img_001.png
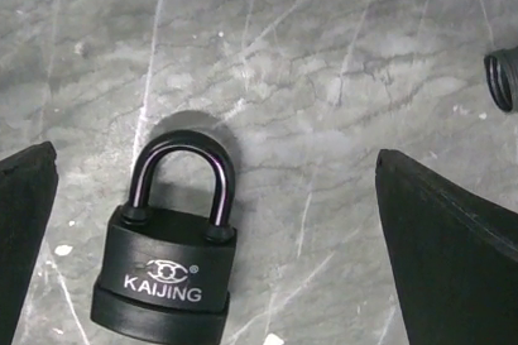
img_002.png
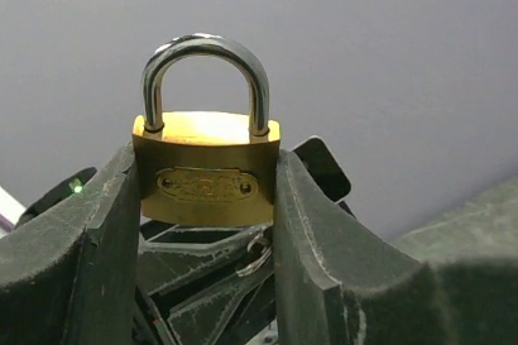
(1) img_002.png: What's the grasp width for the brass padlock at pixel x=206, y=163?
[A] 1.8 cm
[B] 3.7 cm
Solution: [B]
